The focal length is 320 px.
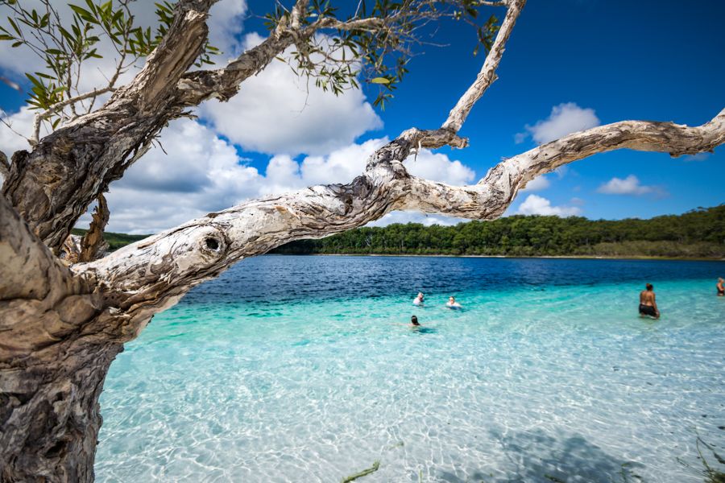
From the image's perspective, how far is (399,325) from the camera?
15234mm

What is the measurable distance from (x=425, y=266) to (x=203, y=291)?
5054 centimetres

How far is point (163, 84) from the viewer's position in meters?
1.98

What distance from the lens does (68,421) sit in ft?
5.03

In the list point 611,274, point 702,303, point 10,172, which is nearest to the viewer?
point 10,172

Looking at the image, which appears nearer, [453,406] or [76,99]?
[76,99]

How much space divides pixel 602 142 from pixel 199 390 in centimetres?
983

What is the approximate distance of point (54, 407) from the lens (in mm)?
1437

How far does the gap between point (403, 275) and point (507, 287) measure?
16.7m

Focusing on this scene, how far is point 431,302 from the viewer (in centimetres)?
2278

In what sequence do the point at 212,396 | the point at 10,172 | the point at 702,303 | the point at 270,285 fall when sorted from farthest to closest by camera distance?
the point at 270,285 → the point at 702,303 → the point at 212,396 → the point at 10,172

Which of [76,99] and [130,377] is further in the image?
[130,377]

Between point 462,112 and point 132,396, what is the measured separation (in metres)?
10.00

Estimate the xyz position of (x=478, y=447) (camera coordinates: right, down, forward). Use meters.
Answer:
(2.10, 3.76, 5.81)

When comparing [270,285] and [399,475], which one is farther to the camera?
[270,285]

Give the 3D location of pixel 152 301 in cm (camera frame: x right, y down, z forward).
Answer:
(-92, 26, 140)

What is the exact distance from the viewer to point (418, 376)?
9055 millimetres

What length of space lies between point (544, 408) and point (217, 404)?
299 inches

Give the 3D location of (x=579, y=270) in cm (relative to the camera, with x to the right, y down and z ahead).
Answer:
(3790, 513, 5578)

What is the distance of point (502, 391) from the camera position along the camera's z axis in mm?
8008

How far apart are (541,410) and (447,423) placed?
2.22m

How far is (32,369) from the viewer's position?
1309 millimetres

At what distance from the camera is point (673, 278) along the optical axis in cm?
3975
